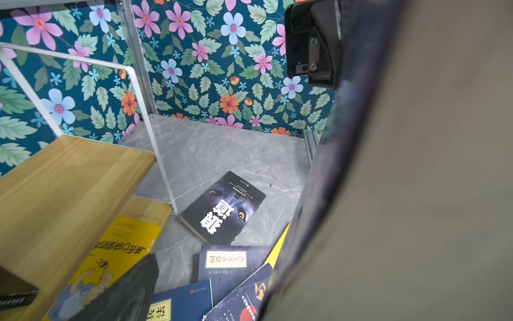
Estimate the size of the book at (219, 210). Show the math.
Physical span ≈ 20.9 cm
Endpoints: (199, 237), (243, 180)
Apparent span = √((243 - 199)² + (237 - 180)²) = 72 px
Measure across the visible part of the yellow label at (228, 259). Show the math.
Physical span ≈ 9.0 cm
Endpoints: (206, 259), (246, 259)
Apparent span = 246 - 206 = 40 px
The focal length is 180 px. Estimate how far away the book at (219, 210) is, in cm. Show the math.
Distance from the camera = focal length · physical span / apparent span = 180 · 20.9 / 72 = 52.2 cm
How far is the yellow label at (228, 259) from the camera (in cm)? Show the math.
Distance from the camera = focal length · physical span / apparent span = 180 · 9.0 / 40 = 40.5 cm
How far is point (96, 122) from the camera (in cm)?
59.5
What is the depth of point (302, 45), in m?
0.176
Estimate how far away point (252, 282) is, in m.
0.356
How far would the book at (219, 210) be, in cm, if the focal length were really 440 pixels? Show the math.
Distance from the camera = focal length · physical span / apparent span = 440 · 20.9 / 72 = 127.7 cm
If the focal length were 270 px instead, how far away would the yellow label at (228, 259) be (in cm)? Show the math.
Distance from the camera = focal length · physical span / apparent span = 270 · 9.0 / 40 = 60.8 cm
